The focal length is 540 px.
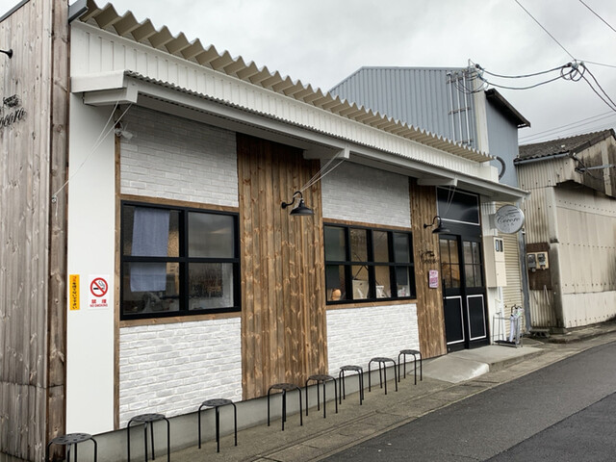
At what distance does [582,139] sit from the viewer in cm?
1811

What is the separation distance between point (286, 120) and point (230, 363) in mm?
3242

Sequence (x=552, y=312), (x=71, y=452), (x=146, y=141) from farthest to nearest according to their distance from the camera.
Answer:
(x=552, y=312)
(x=146, y=141)
(x=71, y=452)

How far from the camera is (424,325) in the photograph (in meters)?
10.7

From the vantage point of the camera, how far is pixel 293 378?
25.7ft

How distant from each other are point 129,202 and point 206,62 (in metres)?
2.11

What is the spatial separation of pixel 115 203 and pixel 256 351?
2.76 meters

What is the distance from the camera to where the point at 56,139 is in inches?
219

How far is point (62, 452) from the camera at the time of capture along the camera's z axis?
523 centimetres

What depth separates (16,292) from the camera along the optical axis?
577 cm

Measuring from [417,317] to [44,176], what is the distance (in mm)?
7290

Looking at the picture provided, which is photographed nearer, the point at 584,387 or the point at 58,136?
the point at 58,136

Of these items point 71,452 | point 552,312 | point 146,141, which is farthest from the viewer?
point 552,312

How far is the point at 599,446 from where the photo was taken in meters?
5.51

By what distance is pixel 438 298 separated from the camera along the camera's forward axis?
36.9 ft

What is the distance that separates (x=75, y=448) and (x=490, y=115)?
13247 mm

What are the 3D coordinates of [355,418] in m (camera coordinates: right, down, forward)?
(0.66, 2.58, 7.48)

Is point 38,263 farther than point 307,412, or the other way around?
point 307,412

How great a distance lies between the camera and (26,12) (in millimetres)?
6078

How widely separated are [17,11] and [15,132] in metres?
1.44

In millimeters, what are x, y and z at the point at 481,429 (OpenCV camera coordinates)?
(2069, 2367, 6461)

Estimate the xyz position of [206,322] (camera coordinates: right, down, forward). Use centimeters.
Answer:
(-127, 115, 680)

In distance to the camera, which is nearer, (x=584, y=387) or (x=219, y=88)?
(x=219, y=88)
